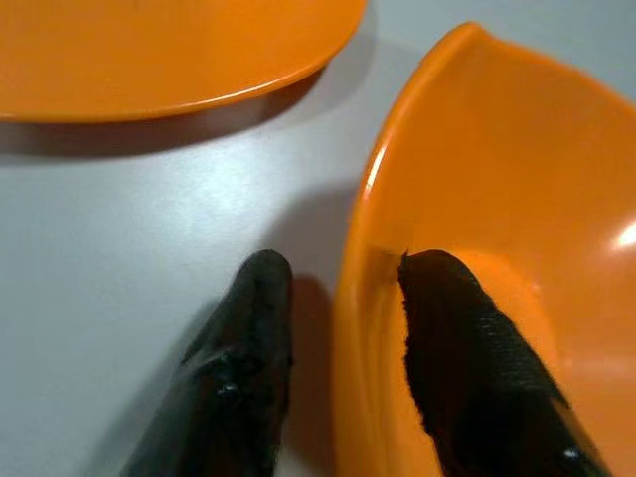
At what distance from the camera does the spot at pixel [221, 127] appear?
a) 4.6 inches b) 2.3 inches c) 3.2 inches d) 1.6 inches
a) 4.6 inches
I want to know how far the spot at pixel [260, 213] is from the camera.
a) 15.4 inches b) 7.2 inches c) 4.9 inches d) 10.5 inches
c) 4.9 inches
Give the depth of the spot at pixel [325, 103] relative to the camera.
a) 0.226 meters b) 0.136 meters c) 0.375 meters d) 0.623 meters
b) 0.136 meters
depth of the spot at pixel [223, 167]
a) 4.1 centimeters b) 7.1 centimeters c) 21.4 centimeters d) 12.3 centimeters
d) 12.3 centimeters
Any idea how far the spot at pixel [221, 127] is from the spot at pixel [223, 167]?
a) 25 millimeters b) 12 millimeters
b) 12 millimeters
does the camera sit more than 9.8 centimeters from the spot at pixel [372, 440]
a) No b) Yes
a) No
